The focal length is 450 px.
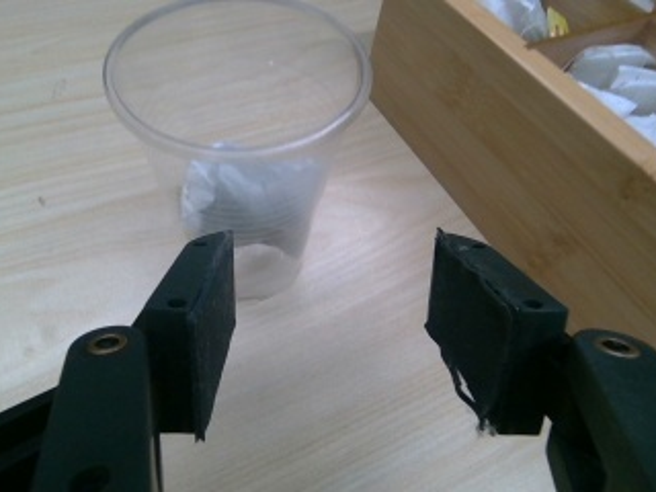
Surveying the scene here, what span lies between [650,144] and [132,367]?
165 mm

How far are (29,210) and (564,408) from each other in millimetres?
215

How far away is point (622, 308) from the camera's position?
16.5 cm

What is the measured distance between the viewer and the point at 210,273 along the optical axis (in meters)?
0.083

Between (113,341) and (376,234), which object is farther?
(376,234)

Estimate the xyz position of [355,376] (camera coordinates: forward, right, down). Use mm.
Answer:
(171, 10, 50)

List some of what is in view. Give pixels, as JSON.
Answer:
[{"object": "cup", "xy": [238, 132]}]

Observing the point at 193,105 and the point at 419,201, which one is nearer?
the point at 193,105

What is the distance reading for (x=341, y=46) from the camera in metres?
0.131

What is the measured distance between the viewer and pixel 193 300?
0.240ft

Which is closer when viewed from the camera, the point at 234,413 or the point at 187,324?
the point at 187,324

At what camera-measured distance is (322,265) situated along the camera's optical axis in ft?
0.644

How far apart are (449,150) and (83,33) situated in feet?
0.776

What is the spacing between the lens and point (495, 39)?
0.574 ft

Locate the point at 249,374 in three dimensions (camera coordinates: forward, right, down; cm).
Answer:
(16.6, -3.0, 4.8)

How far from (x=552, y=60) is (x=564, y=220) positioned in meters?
0.065

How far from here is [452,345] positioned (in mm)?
94

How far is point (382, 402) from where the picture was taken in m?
0.166
